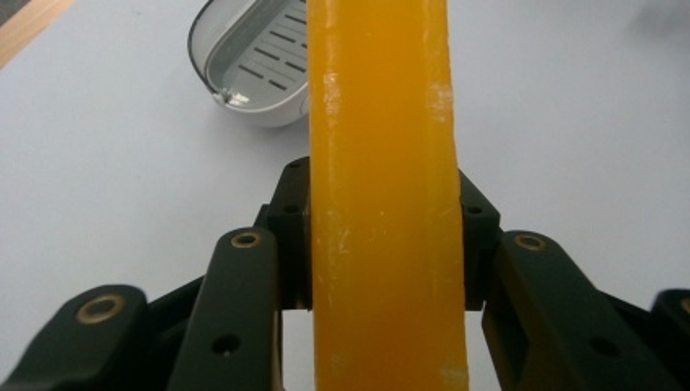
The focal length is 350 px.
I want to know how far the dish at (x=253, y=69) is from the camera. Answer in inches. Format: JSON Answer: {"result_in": 9}
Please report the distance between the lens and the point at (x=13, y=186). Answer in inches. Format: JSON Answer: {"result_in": 10}
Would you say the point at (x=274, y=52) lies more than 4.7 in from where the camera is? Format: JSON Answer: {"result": true}
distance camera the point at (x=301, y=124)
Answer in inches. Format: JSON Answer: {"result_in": 10}
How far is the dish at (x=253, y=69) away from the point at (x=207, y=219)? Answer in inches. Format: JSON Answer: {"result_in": 4}
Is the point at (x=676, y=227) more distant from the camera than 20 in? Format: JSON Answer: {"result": false}
